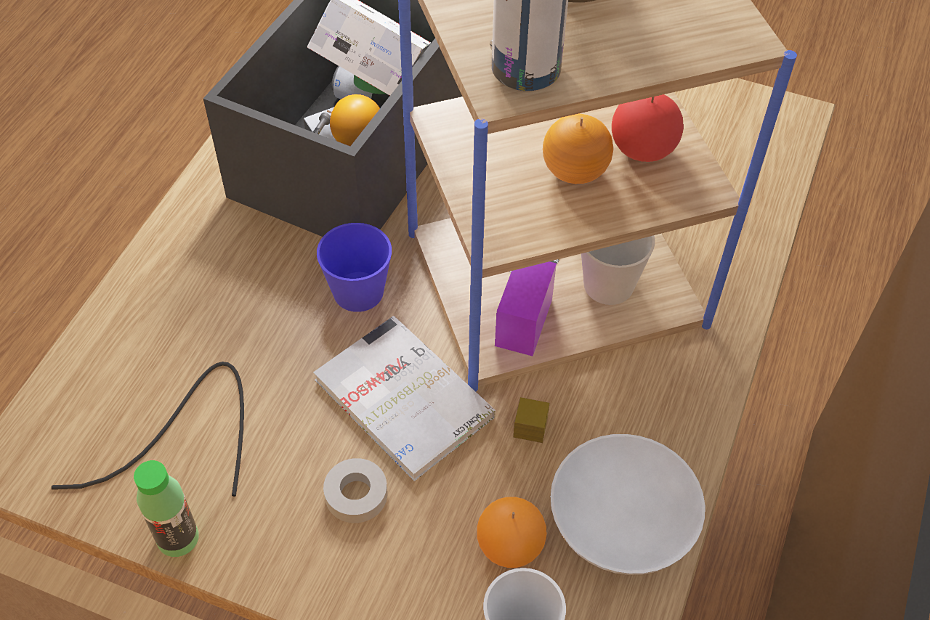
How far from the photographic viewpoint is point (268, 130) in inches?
51.48

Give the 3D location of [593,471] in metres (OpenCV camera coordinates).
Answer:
(0.136, 0.171, 1.215)

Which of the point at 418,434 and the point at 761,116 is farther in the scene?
the point at 761,116

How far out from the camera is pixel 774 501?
2.08m

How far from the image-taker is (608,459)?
1.22m

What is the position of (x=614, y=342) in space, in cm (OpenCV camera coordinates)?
(17.1, 3.7, 131.5)

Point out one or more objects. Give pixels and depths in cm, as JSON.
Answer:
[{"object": "bowl", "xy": [627, 504], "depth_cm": 120.5}]

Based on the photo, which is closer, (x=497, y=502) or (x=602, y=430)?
(x=497, y=502)

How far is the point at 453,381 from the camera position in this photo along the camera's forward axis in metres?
1.28

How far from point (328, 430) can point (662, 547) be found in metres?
0.38

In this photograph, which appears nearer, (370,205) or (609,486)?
(609,486)

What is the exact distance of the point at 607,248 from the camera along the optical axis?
135.7cm

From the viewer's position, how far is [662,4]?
1.05 m

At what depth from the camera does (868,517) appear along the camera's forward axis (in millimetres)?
1298

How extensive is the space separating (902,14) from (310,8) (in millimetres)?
1973

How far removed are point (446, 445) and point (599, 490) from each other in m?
0.17

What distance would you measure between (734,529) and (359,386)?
1.03 metres

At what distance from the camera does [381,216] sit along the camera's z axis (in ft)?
4.65
